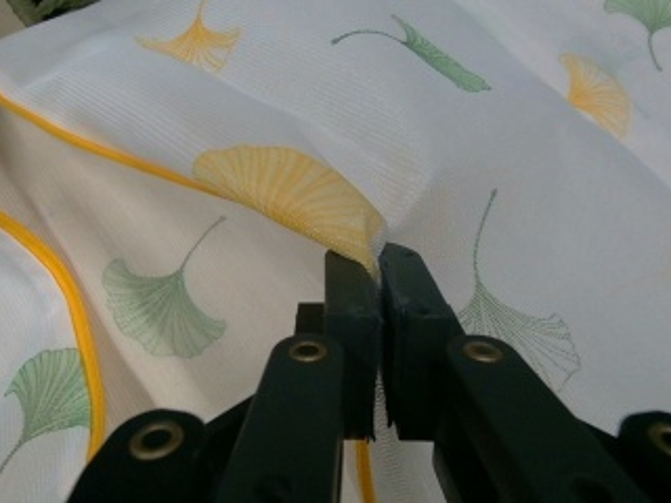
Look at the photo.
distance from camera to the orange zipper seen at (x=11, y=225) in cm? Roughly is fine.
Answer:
18 centimetres
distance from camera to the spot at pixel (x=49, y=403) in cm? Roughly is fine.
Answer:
16 centimetres
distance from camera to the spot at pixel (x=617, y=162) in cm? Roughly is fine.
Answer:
22 centimetres
